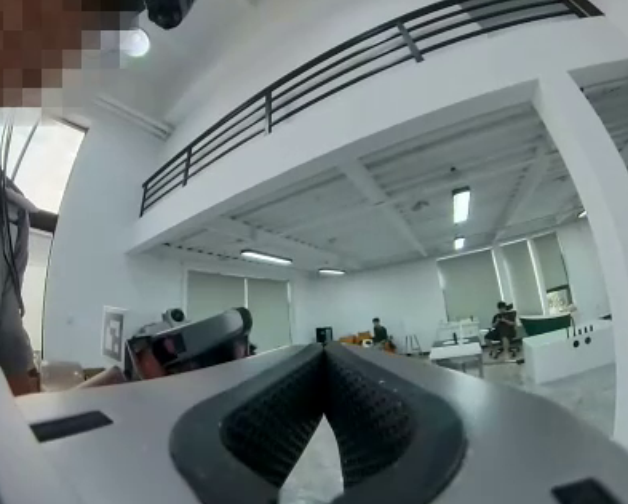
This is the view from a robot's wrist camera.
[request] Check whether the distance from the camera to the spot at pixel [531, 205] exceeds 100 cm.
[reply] yes
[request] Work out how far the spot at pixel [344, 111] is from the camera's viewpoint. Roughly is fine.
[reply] Roughly 153 cm from the viewpoint.
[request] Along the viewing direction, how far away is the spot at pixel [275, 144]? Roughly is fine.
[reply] About 185 cm from the camera.
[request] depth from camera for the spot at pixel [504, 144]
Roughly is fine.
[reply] Roughly 186 cm from the viewpoint.
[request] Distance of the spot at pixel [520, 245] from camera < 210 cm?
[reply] no
